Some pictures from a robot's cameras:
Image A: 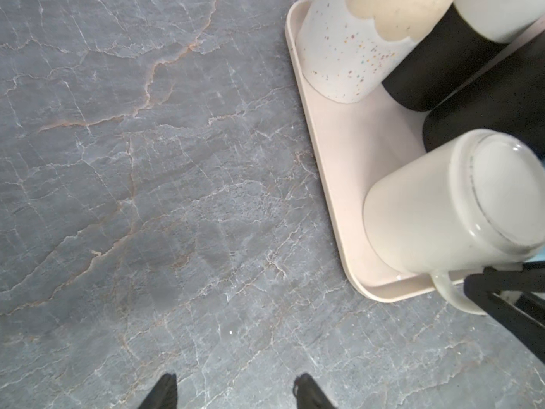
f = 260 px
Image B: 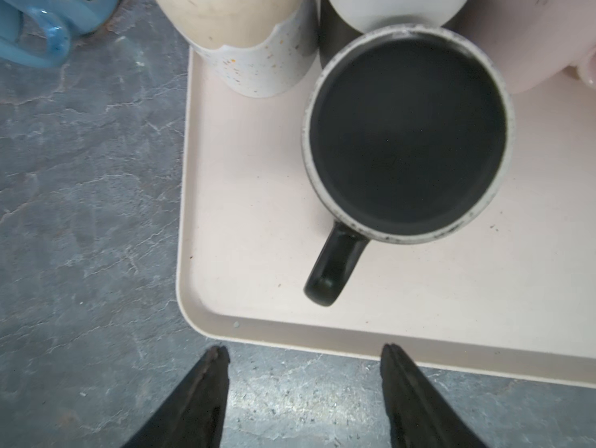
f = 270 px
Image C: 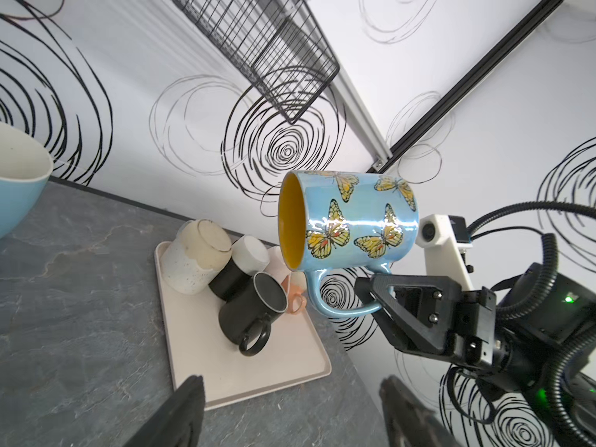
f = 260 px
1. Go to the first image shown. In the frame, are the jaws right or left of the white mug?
left
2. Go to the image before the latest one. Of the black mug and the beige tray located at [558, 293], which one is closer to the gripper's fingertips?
black mug
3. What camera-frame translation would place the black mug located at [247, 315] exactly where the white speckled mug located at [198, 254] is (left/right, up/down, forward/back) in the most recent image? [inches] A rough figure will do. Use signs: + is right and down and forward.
[-3, -4, -1]
